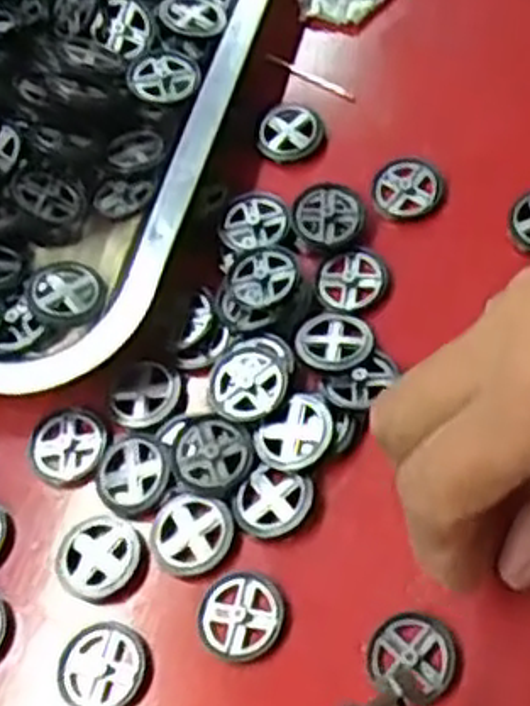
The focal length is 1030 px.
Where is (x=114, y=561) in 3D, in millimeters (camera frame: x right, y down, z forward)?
(-48, 67, 352)

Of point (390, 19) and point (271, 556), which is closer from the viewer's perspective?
point (271, 556)

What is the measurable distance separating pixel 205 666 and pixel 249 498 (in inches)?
2.10

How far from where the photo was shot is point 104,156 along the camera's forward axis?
400 millimetres

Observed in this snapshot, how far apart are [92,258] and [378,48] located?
146 millimetres

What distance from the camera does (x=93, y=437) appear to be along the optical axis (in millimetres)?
374

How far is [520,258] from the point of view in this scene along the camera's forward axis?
1.213 ft

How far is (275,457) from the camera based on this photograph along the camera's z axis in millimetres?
352

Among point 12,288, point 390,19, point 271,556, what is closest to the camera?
point 271,556

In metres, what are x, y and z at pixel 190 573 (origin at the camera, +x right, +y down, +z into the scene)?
(-0.023, 0.070, 0.346)

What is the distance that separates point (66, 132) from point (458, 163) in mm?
149

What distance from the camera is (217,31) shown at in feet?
1.377

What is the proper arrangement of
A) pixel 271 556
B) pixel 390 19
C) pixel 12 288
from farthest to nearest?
pixel 390 19 > pixel 12 288 > pixel 271 556

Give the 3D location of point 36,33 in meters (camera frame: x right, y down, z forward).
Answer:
(-0.090, -0.128, 0.419)

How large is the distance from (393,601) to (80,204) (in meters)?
0.185

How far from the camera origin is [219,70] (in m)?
0.415

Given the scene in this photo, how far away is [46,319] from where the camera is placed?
37.9 cm

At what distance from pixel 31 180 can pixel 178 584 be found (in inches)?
6.26

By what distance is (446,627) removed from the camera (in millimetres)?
324

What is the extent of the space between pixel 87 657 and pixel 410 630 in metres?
0.102

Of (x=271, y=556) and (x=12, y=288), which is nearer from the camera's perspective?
(x=271, y=556)

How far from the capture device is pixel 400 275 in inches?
14.91
